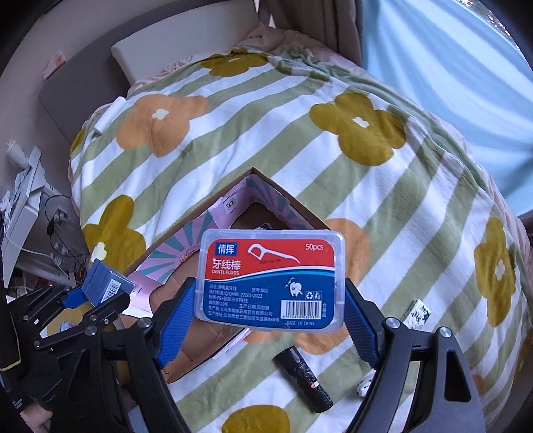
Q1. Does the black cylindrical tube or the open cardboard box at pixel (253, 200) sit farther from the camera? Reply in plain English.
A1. Of the pair the black cylindrical tube and the open cardboard box at pixel (253, 200), the one farther out is the open cardboard box.

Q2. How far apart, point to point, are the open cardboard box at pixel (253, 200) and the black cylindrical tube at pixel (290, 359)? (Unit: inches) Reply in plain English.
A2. In the real scene, the open cardboard box at pixel (253, 200) and the black cylindrical tube at pixel (290, 359) are separated by 11.5 inches, point to point.

